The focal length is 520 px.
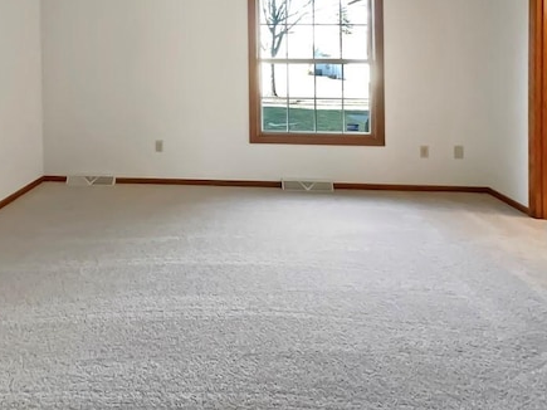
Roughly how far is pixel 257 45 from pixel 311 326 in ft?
11.1

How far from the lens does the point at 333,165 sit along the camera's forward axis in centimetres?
520

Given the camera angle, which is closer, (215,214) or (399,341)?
(399,341)

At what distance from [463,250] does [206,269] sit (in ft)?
5.38

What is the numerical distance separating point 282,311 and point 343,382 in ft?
1.99

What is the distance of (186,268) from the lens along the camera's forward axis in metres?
3.01

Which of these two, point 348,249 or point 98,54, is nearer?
point 348,249

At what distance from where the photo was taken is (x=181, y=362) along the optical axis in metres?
2.03

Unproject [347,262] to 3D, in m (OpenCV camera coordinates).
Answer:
(0.43, 0.33, 3.19)

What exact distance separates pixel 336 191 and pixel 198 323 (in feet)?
9.69

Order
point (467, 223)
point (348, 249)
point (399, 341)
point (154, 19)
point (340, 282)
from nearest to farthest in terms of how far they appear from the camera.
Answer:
point (399, 341), point (340, 282), point (348, 249), point (467, 223), point (154, 19)

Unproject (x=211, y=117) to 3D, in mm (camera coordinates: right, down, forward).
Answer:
(-612, -866, 5102)

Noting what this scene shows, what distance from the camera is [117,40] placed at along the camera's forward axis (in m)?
4.97

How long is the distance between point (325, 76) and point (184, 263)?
2.84 m

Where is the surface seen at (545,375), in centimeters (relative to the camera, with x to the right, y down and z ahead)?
(99, 62, 206)

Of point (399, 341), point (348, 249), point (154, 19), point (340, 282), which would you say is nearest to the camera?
point (399, 341)

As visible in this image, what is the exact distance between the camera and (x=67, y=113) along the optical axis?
5.09m

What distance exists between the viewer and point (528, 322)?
8.16 ft

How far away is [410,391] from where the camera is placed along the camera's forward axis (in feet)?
6.31

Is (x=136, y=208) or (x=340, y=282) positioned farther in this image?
(x=136, y=208)

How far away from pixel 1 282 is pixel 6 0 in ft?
8.82

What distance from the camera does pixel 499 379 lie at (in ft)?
6.65

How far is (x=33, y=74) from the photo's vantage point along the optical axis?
480 centimetres
